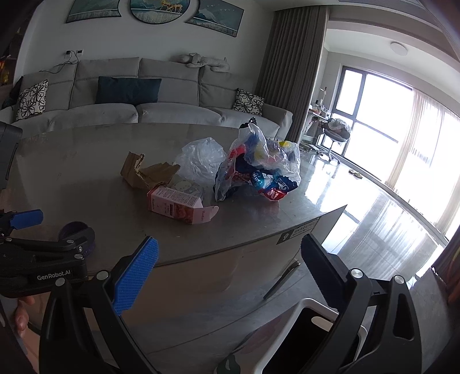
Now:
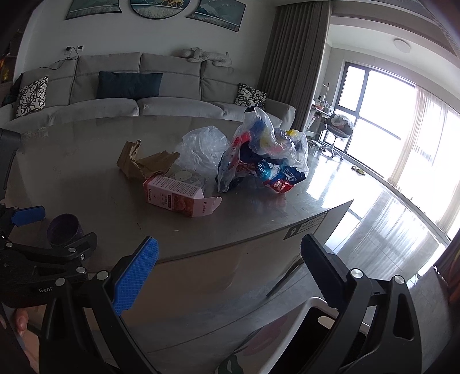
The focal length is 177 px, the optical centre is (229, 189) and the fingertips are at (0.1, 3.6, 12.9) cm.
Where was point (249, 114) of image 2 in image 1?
[244, 130]
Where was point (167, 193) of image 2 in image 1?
[169, 203]
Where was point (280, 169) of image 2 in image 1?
[273, 178]
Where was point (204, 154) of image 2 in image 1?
[203, 165]
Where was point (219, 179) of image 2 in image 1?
[216, 189]
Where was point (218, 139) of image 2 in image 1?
[215, 151]
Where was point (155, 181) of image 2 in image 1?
[158, 191]
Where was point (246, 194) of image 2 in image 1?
[242, 202]
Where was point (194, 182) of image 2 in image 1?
[193, 192]
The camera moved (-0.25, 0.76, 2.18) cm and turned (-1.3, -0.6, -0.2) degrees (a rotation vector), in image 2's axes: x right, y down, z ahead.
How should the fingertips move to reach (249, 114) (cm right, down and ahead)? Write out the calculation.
Match in image 1: (244, 130)
Lens distortion: too large to triangulate
Depth by eye ≈ 20.5 cm
Right of the camera ≈ 2.5 cm
Down from the camera ≈ -9.2 cm
Offset = (right, down, depth) − fingertips = (2.5, -9.2, 20.5) − (0.1, 3.6, 12.9) = (2.4, -12.8, 7.6) cm
If I closed now, would that point be between the fingertips? no
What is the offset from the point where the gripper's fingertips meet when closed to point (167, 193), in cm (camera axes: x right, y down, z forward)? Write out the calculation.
Match in image 1: (169, 203)
Lens distortion: small
Without the rotation = (169, 203) rotated by (1.3, 0.6, 0.2) degrees = (171, 199)
Disparity in y = 199 − 193 = 6 px, too small to triangulate
Depth by eye ≈ 19.5 cm
Right of the camera ≈ -7.2 cm
Down from the camera ≈ 0.5 cm
Offset = (right, down, depth) − fingertips = (-7.2, 0.5, 19.5) − (0.1, 3.6, 12.9) = (-7.3, -3.1, 6.6) cm
If I closed now, would that point be between the fingertips? no
